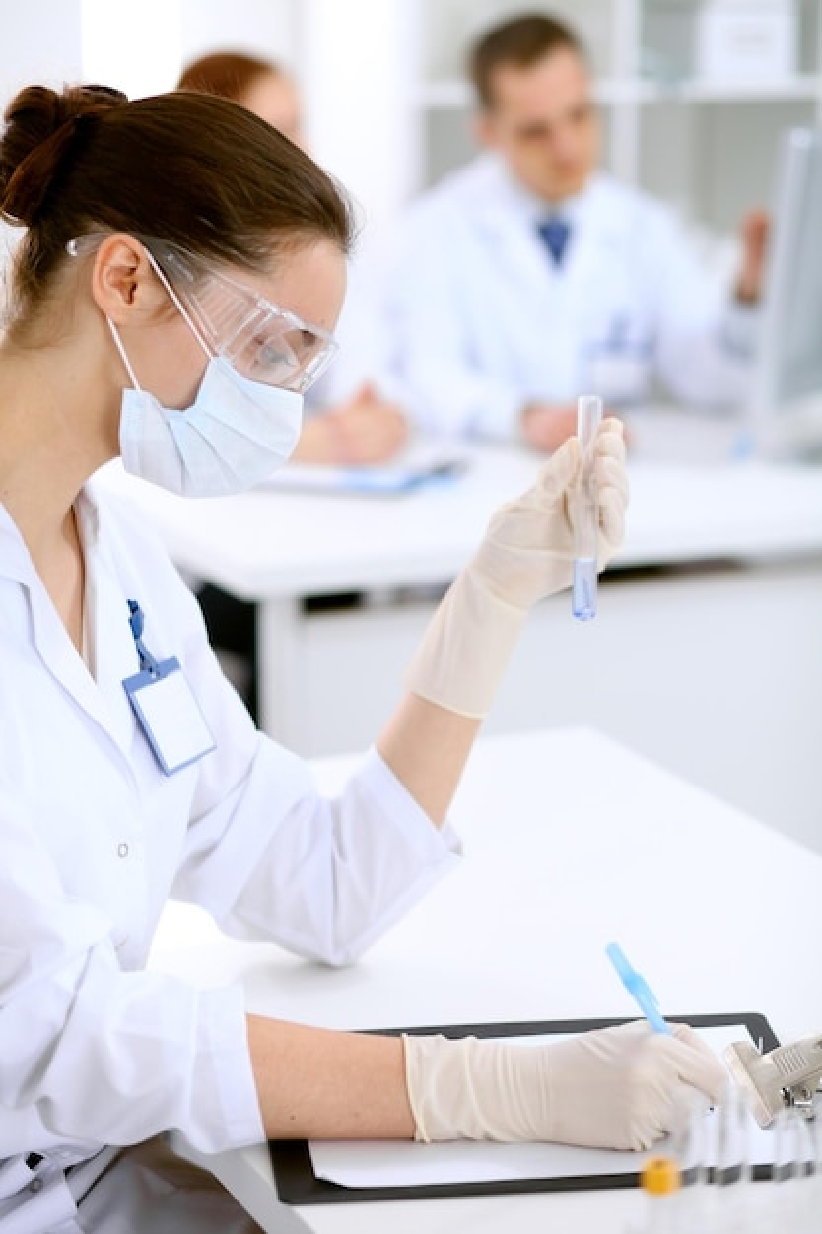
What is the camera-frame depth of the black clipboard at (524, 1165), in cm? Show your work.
Edge pixels: (278, 1197), (776, 1037)
Actual size parallel to the image plane ≈ 32.5 cm
Size in pixels = sqrt((776 - 278)^2 + (1197 - 1037)^2) = 523 px
Focal length ≈ 1660 px
Distance = focal length * actual size / size in pixels = 1660 * 32.5 / 523 = 103.2 cm
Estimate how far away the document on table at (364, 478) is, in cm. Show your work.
Edge pixels: (265, 484), (460, 474)
Actual size parallel to the image plane ≈ 32.9 cm
Size in pixels = sqrt((460 - 265)^2 + (484 - 474)^2) = 195 px
Distance = focal length * actual size / size in pixels = 1660 * 32.9 / 195 = 280.1 cm
